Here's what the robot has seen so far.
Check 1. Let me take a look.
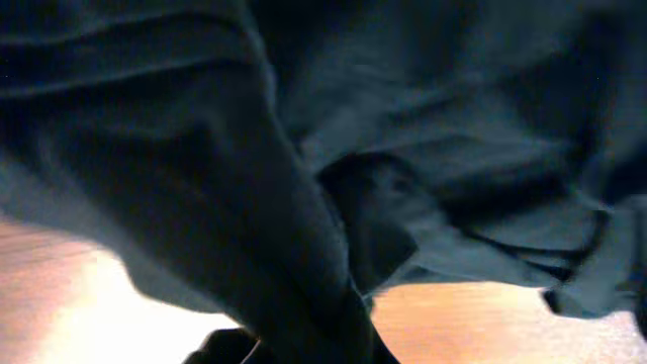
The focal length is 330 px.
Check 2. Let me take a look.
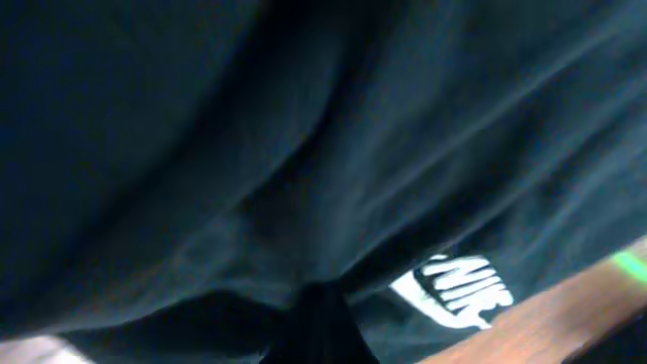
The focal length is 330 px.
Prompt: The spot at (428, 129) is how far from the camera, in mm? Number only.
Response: 93

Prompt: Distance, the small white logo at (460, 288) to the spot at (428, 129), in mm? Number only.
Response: 78

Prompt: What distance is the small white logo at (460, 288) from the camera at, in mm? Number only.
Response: 136

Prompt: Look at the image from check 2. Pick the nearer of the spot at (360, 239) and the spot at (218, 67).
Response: spot at (218, 67)

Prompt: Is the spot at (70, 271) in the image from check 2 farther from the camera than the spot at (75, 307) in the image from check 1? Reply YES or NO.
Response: NO

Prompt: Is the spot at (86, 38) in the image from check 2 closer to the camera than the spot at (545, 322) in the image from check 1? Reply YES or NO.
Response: YES

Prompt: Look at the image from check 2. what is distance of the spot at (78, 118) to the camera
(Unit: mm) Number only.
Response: 65

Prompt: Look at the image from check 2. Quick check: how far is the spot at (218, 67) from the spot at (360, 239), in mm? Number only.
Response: 65

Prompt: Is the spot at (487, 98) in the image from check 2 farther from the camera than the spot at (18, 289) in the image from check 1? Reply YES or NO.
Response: NO

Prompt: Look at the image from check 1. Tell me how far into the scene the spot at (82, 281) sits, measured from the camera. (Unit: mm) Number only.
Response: 202

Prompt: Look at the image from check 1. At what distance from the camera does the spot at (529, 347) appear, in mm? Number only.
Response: 217

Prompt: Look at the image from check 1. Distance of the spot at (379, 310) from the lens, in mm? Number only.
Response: 199

